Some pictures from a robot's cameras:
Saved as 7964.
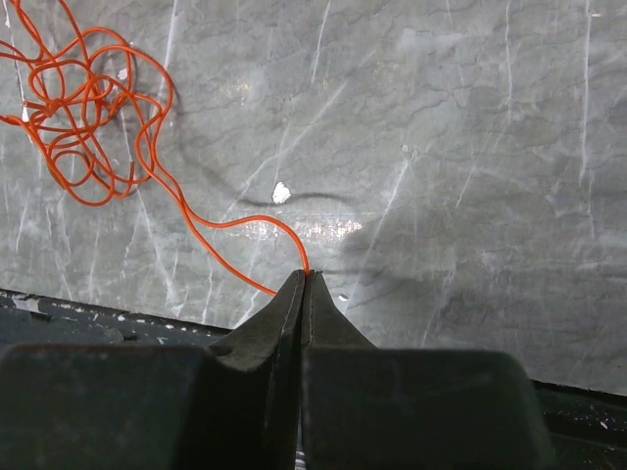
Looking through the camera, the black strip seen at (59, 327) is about 26.3cm away.
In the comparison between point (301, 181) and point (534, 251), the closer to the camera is point (534, 251).
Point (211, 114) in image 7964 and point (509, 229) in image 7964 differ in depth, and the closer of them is point (509, 229) in image 7964.
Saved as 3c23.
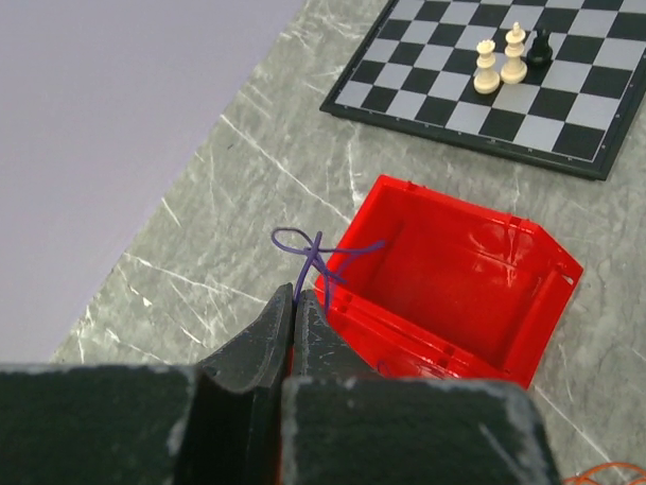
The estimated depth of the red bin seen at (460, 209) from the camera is 34.1cm.
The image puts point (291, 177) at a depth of 51.7cm.
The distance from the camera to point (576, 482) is 30.5cm.
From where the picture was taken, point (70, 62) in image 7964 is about 20.3cm away.
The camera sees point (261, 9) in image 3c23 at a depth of 60.0cm.
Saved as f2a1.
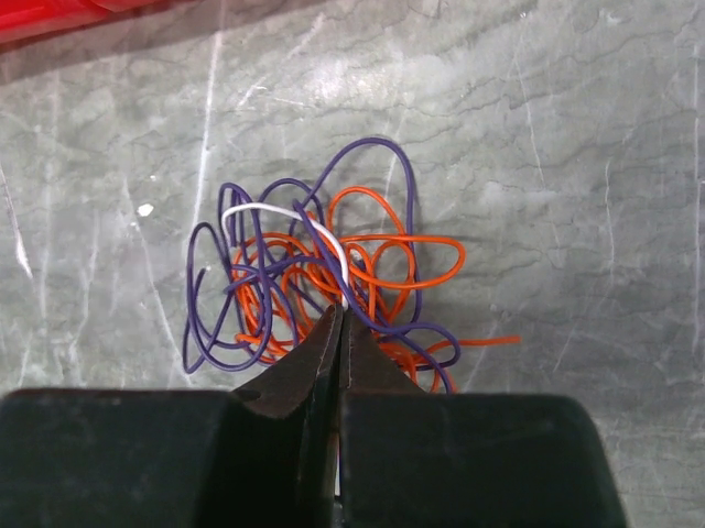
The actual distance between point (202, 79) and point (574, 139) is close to 13.3cm.
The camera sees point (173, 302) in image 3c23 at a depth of 50.2cm.
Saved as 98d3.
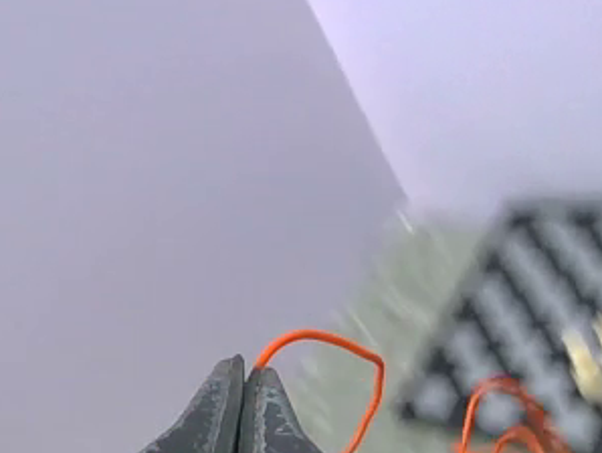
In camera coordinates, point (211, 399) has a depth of 11.9cm.
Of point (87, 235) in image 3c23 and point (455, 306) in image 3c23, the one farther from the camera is point (87, 235) in image 3c23.
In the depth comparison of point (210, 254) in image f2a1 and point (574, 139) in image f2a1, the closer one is point (574, 139) in image f2a1.
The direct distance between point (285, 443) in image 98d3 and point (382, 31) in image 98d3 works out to 82.5cm.
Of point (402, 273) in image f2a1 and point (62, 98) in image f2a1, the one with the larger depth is point (62, 98) in image f2a1.
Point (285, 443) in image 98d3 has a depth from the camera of 10.0cm.
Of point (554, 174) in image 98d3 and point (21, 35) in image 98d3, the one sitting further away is point (554, 174) in image 98d3.
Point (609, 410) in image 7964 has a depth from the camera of 14.1cm.
